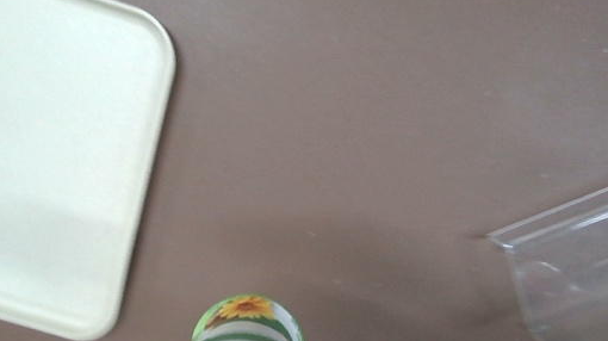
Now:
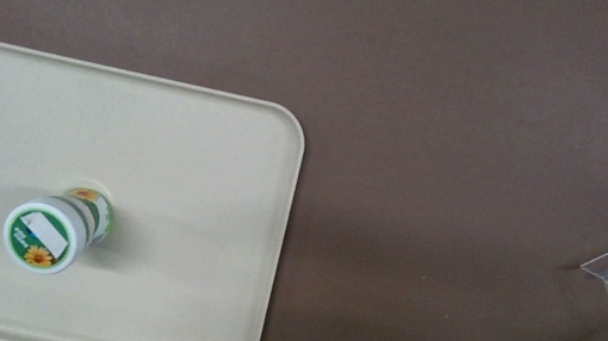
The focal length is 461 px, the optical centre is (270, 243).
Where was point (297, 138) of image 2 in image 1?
[166, 52]
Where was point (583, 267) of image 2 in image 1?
[491, 237]
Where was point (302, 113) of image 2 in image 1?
[176, 29]
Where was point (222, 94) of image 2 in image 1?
out of view
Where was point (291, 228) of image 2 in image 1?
[162, 164]
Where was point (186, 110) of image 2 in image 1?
[42, 13]
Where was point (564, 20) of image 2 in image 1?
out of view
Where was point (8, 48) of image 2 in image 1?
out of view
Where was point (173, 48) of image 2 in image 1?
out of view
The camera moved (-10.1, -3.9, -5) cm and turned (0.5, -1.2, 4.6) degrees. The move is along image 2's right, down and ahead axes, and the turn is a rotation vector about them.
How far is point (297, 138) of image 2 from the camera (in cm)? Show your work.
Match in image 1: (166, 52)
Lens distortion: small
Corrected for the turn = (166, 52) rotated by (-0.5, 1.2, -4.6) degrees = (162, 66)
Parallax in x = 162 − 297 = -135 px
Pixels from centre = 162 − 270 = -108 px
Depth = (focal length × move right − pixels from centre × move ahead) / parallax = (461 × (-10.1) − (-108) × (-5)) / (-135) = (-4656.1 − 540) / (-135) = -5196.1 / (-135) = 38.5 cm
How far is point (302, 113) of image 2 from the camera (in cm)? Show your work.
Match in image 1: (176, 29)
Lens distortion: small
Corrected for the turn = (176, 29) rotated by (-0.5, 1.2, -4.6) degrees = (170, 43)
Parallax in x = 170 − 302 = -132 px
Pixels from centre = 170 − 270 = -100 px
Depth = (focal length × move right − pixels from centre × move ahead) / parallax = (461 × (-10.1) − (-100) × (-5)) / (-132) = (-4656.1 − 500) / (-132) = -5156.1 / (-132) = 39.1 cm
